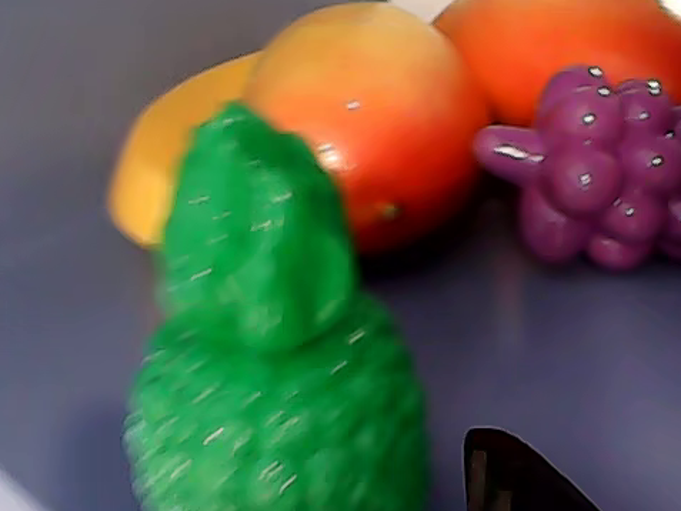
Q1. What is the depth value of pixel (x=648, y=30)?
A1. 0.244m

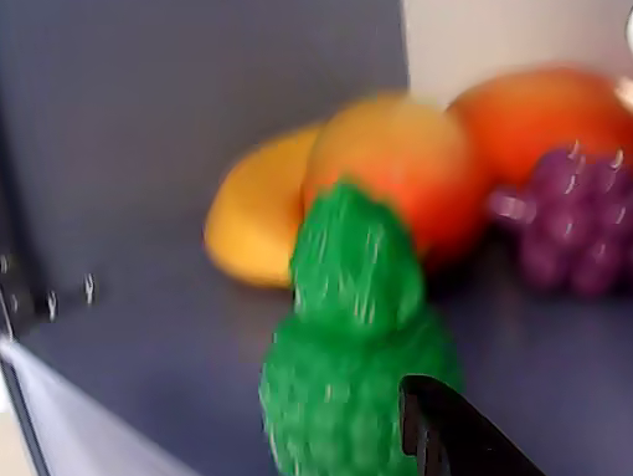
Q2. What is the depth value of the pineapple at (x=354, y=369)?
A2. 0.158m

